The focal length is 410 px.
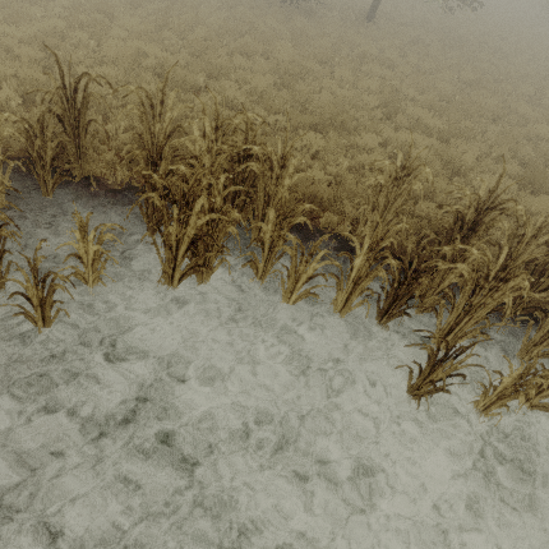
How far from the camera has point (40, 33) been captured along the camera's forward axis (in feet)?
31.5

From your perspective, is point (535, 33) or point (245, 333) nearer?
point (245, 333)

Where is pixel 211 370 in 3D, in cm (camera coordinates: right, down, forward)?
(-74, 107, 472)

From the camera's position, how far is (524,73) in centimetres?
1854

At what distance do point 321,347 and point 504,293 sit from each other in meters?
2.13

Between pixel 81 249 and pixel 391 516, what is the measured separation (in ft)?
13.7

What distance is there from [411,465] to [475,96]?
12562 millimetres

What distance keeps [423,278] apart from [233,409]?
8.78 ft

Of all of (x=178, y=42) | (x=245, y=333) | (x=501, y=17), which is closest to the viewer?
(x=245, y=333)

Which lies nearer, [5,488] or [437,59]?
[5,488]

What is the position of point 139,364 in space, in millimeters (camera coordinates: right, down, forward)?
(-1505, 977, 4529)

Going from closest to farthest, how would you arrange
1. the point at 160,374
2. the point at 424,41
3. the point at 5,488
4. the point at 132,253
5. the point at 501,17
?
the point at 5,488, the point at 160,374, the point at 132,253, the point at 424,41, the point at 501,17

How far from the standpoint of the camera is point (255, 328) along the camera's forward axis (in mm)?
5273

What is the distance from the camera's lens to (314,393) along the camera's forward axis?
4890 mm

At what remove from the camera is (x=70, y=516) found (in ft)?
11.4

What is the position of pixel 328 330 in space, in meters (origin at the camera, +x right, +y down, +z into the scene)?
(0.69, 0.70, 5.55)

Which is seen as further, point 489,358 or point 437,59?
point 437,59

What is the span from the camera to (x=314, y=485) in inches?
166

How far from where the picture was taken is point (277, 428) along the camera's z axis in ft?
14.7

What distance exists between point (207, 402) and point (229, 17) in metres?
15.7

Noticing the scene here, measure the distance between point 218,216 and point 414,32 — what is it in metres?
20.9

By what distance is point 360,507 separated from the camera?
4.22 m

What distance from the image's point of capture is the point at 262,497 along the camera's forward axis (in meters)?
4.02
